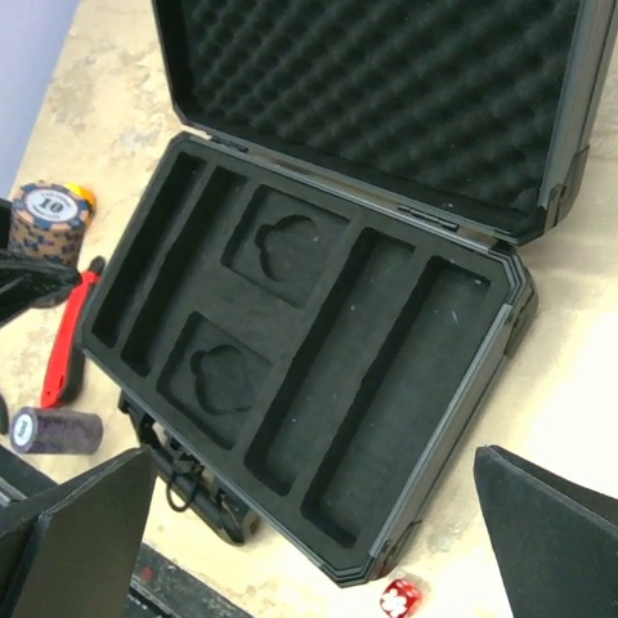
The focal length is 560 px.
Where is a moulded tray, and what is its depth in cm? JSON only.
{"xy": [299, 322], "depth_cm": 36.5}
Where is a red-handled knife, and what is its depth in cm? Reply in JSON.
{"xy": [57, 380], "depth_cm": 54.5}
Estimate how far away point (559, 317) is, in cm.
33.4
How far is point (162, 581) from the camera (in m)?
0.447
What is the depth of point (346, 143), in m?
0.377
